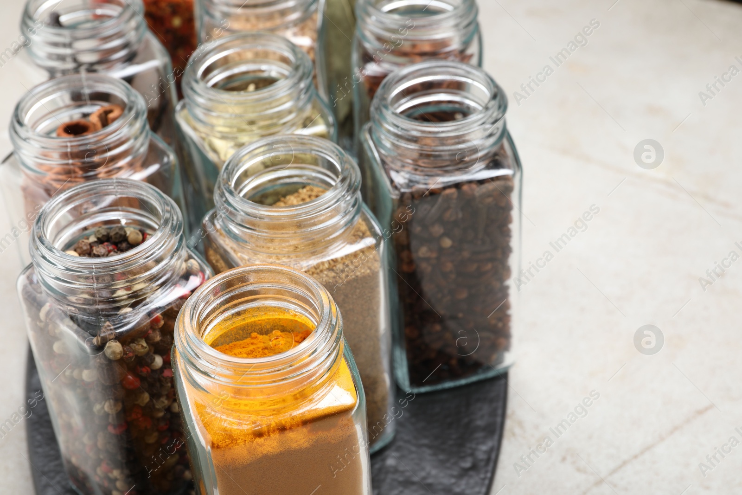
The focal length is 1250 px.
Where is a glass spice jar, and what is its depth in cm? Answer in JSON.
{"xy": [447, 219], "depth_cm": 37.0}
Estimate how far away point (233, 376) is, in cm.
30.4
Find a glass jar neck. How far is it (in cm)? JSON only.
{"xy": [259, 370], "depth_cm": 30.3}
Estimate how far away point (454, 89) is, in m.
0.40
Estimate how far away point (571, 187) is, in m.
0.50
